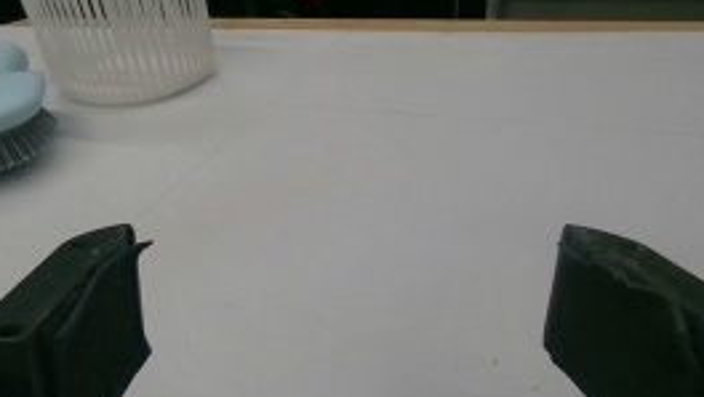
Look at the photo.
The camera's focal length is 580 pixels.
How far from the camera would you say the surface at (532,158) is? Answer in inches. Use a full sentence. The surface at (532,158) is at a depth of 11.6 in.
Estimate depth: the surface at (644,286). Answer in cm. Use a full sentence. In this image, the depth of the surface at (644,286) is roughly 8.0 cm.
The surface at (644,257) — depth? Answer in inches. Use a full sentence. Looking through the camera, the surface at (644,257) is about 3.5 in away.
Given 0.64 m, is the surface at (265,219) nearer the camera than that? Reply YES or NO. YES
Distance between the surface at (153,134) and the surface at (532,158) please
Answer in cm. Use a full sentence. As the crow flies, the surface at (153,134) to the surface at (532,158) is 21.8 cm.
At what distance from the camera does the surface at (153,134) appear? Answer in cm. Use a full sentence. Along the camera's viewing axis, the surface at (153,134) is 35.1 cm out.
